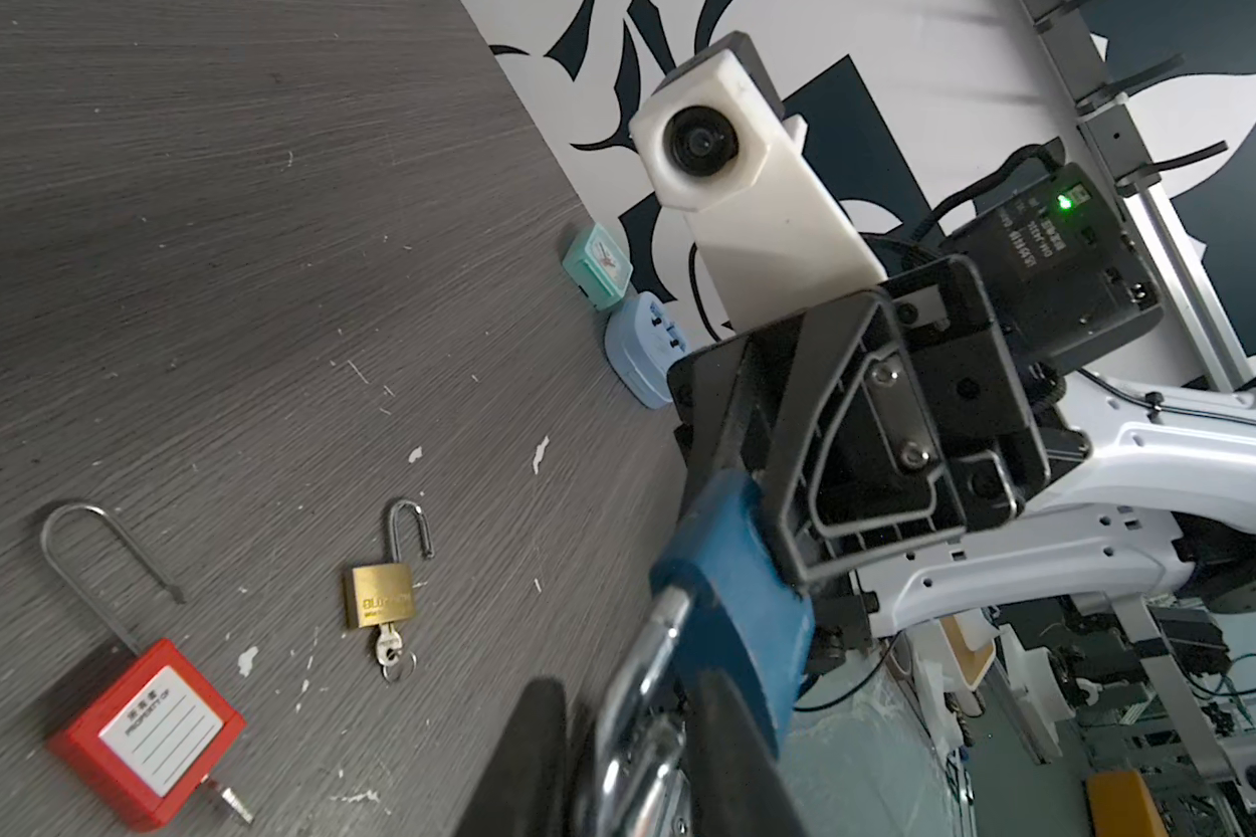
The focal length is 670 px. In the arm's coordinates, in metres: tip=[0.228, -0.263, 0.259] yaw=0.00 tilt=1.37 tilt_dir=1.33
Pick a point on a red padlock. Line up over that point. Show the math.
Red padlock: pixel (160, 725)
Spot straight below the gripper: (617, 723)
Offset right in the image ≈ 0.012 m (measured parallel to the ground, though from here the point appears left of the landing spot)
Offset up in the image ≈ 0.049 m
Image right, in the arm's axes = (cos(yaw), sin(yaw)) = (cos(0.00), sin(0.00)) = (1.000, 0.000)
Image up, in the arm's axes = (-sin(yaw), cos(yaw)) = (0.000, 1.000)
Move = offset right * image right + offset up * image up = 0.012 * (1.000, 0.000) + 0.049 * (0.000, 1.000) = (0.012, 0.049) m
Target = tip + move = (0.228, -0.263) + (0.012, 0.049) = (0.240, -0.214) m
Distance to move = sqrt(0.012^2 + 0.049^2) = 0.050 m
Lined up before the move (within 0.02 m)? 0.050 >= 0.02, so no
